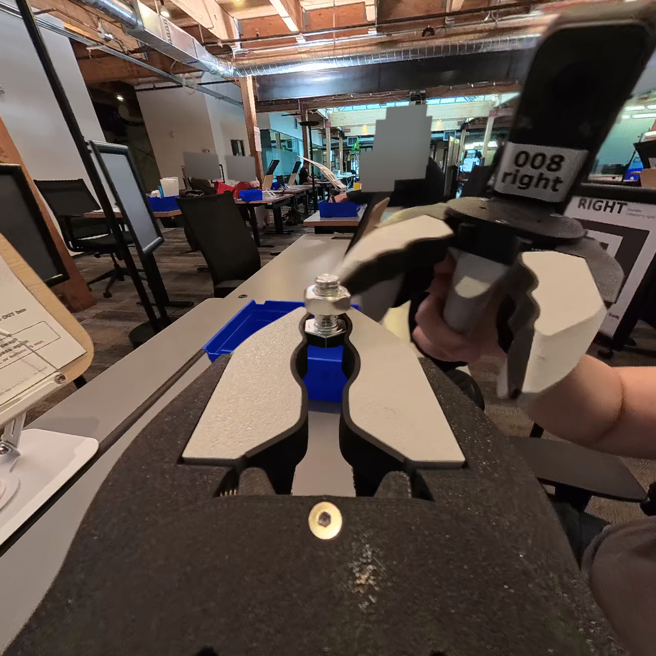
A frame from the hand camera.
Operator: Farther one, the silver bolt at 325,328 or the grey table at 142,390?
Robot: grey table
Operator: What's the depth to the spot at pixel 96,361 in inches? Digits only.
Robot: 72.9
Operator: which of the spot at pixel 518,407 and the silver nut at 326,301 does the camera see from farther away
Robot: spot at pixel 518,407
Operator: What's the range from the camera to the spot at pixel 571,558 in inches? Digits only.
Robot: 1.9
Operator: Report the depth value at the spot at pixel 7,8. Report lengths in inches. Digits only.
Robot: 127.9
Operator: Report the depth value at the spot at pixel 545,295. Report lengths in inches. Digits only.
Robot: 4.1
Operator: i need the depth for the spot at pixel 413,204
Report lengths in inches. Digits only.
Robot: 64.7
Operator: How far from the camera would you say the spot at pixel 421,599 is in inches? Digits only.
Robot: 1.6
